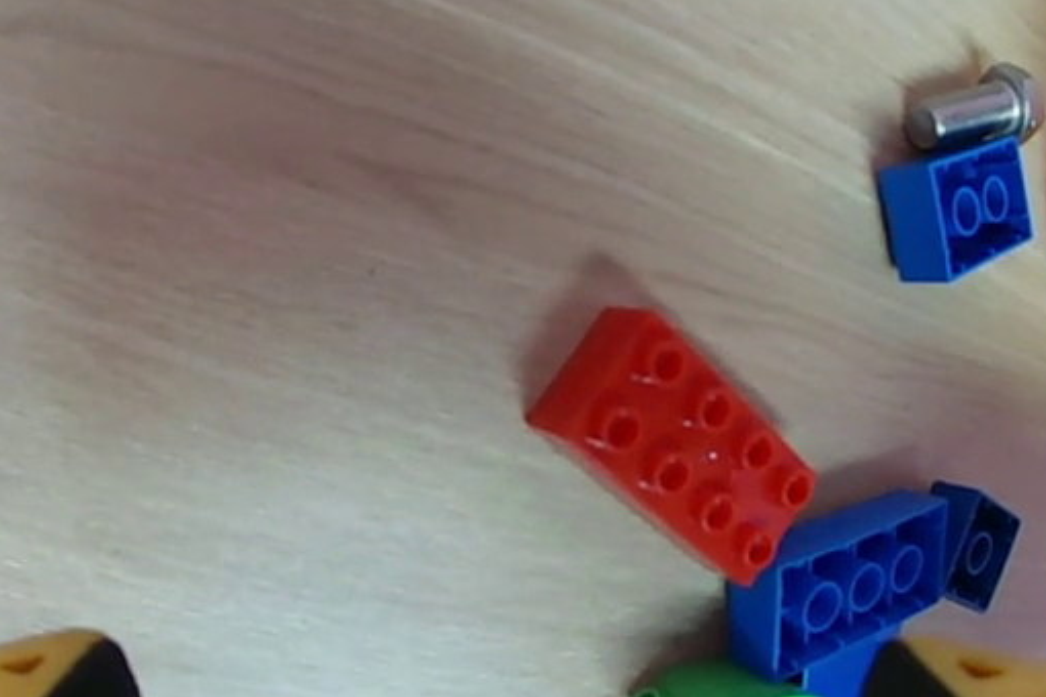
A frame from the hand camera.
If this photo were rotated 90 degrees counterclockwise, would the blue brick located at (839, 579) end up nearer the bottom or top?
(A) bottom
(B) top
Answer: B
Two claims: the red brick located at (671, 445) is to the left of the blue brick located at (839, 579), or the red brick located at (671, 445) is to the right of the blue brick located at (839, 579), from the camera's view. Which direction appears in the false claim: right or left?
(A) right
(B) left
Answer: A
A horizontal line sweeps up the photo from the bottom edge. Which of the red brick located at (671, 445) or the blue brick located at (839, 579) does it touch first?
(A) the red brick
(B) the blue brick
Answer: B
